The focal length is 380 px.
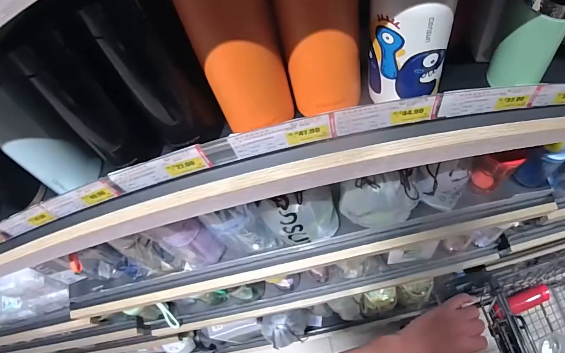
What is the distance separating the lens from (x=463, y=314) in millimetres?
453

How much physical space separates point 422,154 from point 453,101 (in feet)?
0.191

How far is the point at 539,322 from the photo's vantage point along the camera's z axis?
2.745 feet

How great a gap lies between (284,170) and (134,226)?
177mm

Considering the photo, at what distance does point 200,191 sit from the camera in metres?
0.361

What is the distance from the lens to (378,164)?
350 mm

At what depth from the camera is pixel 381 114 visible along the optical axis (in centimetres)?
33.2

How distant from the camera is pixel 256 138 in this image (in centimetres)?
34.0

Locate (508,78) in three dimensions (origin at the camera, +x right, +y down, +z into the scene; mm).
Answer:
(217, -107, 326)

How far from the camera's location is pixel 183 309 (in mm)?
979

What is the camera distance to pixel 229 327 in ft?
3.564

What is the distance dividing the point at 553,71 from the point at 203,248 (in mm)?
584

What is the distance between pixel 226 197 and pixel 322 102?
127 mm

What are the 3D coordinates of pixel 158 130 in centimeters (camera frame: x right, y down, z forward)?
(-11.9, -4.6, 34.6)

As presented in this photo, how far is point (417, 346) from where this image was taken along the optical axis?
16.78 inches

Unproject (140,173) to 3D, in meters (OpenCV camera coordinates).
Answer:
(-0.139, -0.007, 0.353)
